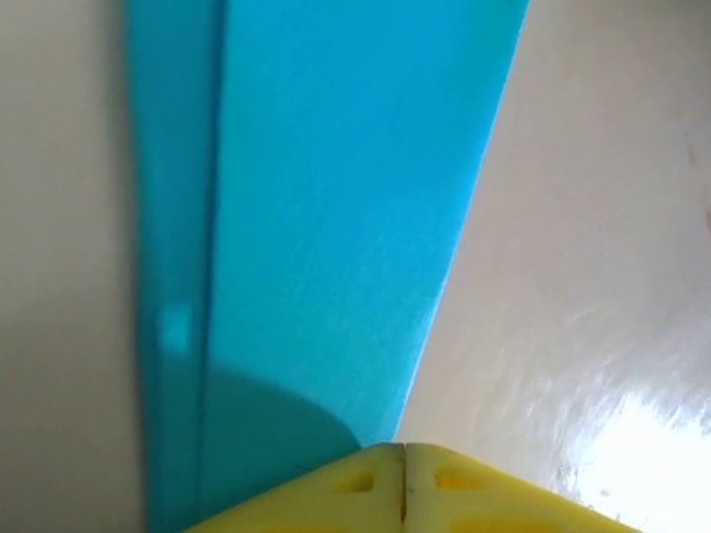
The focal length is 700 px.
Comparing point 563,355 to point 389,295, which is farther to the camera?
point 563,355

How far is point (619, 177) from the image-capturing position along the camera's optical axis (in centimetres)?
11.8

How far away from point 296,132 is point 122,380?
0.033 metres

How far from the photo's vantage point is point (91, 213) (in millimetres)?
70

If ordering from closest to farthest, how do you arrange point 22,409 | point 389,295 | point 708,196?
point 22,409, point 389,295, point 708,196

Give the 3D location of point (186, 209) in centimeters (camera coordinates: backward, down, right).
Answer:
(-7.5, -0.6, -1.8)

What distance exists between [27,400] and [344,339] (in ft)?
0.119

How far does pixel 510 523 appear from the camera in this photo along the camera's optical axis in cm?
7.2

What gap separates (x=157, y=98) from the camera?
0.071 metres

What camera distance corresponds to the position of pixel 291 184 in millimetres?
82

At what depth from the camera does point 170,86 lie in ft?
0.236

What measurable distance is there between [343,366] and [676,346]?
0.264ft

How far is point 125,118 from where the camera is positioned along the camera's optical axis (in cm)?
7.0

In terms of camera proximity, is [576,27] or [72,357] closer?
[72,357]

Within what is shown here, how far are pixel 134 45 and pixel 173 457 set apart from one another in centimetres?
4.4

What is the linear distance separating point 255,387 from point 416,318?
0.025 m

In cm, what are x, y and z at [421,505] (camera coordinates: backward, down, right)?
(-7.4, 2.5, 0.7)

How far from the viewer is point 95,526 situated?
75 millimetres

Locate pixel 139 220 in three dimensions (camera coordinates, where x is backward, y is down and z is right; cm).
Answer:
(-7.3, -0.5, -2.2)

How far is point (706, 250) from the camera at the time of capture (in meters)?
0.139

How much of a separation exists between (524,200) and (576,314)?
24mm

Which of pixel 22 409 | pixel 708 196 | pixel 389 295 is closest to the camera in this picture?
pixel 22 409

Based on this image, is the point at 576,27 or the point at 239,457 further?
the point at 576,27
